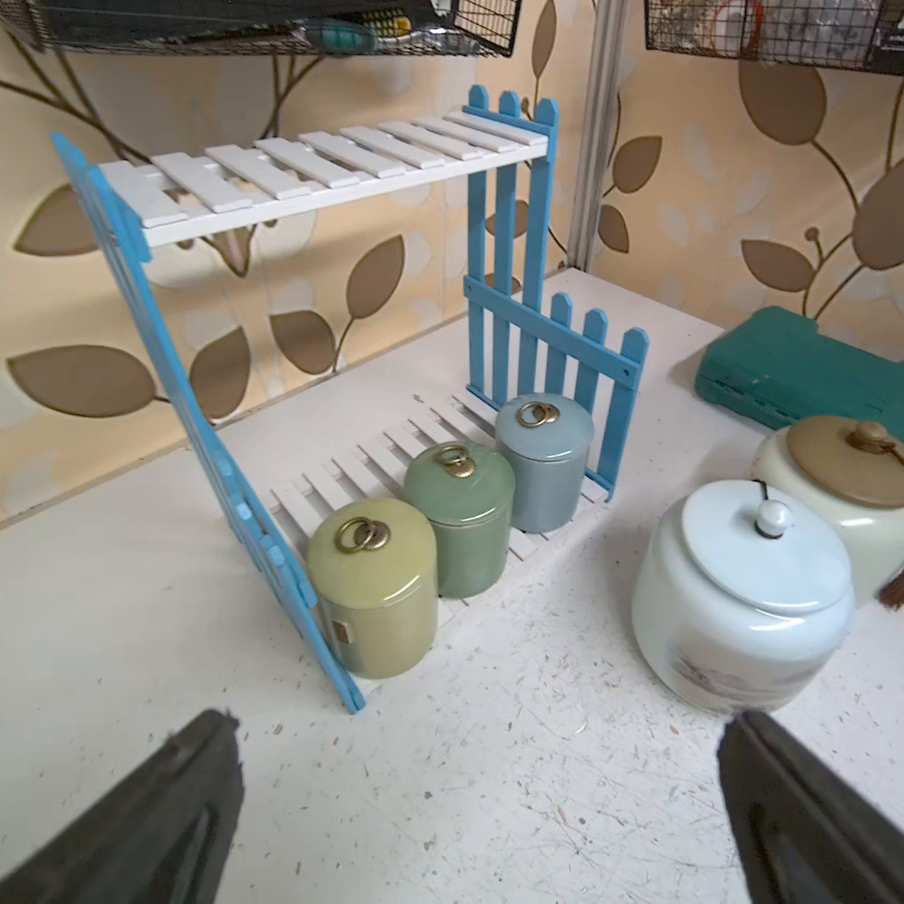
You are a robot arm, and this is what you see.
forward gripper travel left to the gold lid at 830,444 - 11.2 inches
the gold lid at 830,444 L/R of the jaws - right
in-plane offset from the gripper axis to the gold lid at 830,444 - right 10.4 inches / down 3.3 inches
